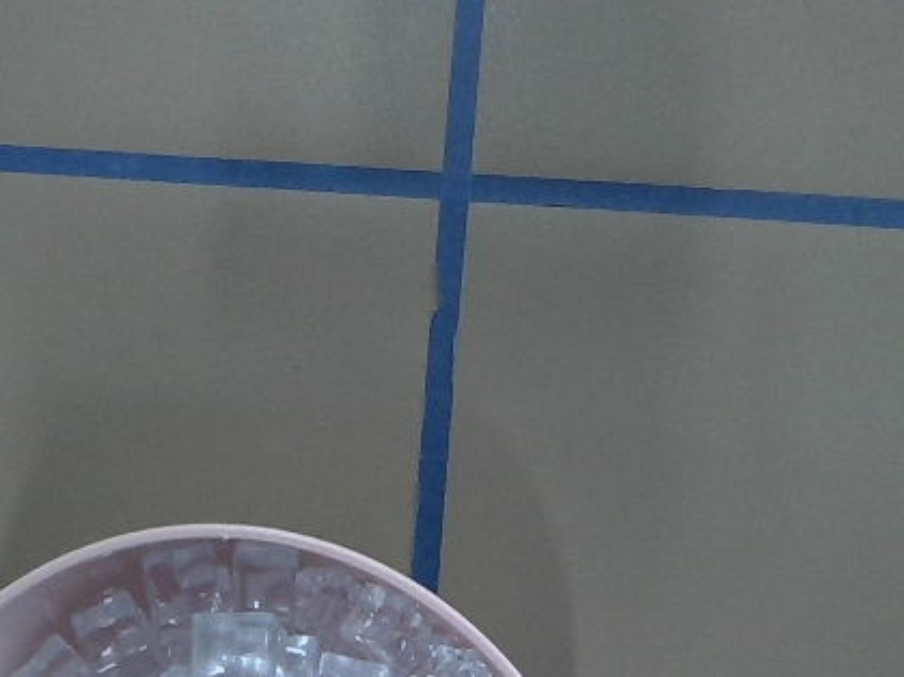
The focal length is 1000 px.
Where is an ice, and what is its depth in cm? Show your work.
Location: (240, 647)
Edge pixels: (193, 648), (283, 648)
Size in pixels = 283 - 193 = 90 px
True size ≈ 2.6 cm
Depth = focal length * true size / size in pixels = 1000 * 2.6 / 90 = 28.9 cm
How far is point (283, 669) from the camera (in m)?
0.294
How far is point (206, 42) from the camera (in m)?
0.368
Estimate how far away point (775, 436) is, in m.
0.344
